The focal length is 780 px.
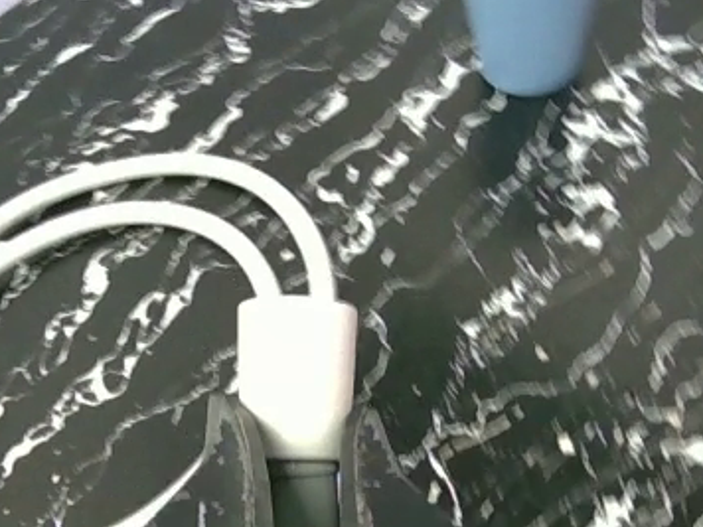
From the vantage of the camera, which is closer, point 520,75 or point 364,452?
point 364,452

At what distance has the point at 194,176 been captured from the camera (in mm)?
503

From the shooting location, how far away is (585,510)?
0.332 meters

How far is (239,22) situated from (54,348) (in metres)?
0.290

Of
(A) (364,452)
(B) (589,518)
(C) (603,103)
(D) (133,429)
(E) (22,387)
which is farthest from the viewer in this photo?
(C) (603,103)

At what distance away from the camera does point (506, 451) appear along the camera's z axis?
1.165 ft

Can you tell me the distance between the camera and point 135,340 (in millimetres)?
436

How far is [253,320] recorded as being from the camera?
140mm

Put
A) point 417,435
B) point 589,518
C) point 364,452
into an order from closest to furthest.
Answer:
point 364,452 → point 589,518 → point 417,435

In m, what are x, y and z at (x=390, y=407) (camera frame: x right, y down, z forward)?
(0.019, 0.071, 0.380)

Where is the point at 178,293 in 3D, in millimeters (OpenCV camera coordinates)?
(-101, 18, 449)

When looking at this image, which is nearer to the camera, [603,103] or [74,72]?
[603,103]

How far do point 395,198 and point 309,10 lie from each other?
20.3 centimetres

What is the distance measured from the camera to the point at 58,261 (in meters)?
0.486

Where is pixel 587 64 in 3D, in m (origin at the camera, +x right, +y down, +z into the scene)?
(0.146, -0.123, 0.494)

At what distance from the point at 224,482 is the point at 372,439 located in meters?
0.028

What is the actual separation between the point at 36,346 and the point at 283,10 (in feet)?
1.014

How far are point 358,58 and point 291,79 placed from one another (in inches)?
1.90

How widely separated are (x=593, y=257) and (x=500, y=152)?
92 mm

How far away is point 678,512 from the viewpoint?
32.4cm

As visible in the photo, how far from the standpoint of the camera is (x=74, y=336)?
1.463ft

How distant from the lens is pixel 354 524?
92 millimetres

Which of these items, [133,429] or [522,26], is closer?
[133,429]
